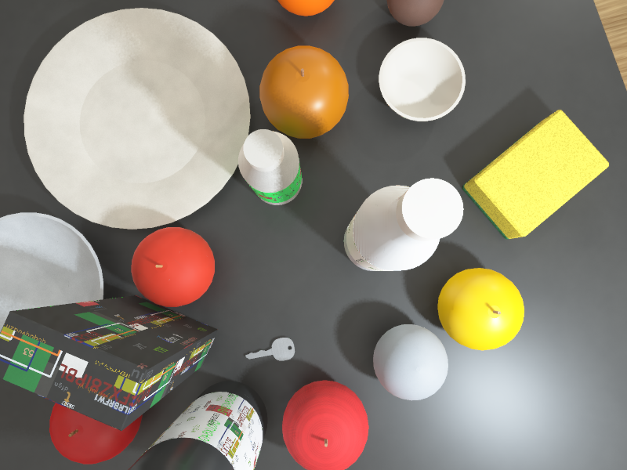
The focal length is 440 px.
3D distance between the plate seen at (136,118) and the box seen at (103,355)	280 millimeters
distance camera to the box seen at (103,355)	259 millimeters
the spot at (206,215)/the bottle seen at (402,225) farther from lens	the spot at (206,215)
camera range to the spot at (41,200)	454 millimeters
distance from camera to the plate seen at (136,118)	456 millimeters
the spot at (393,358) distance to camera	379 millimeters
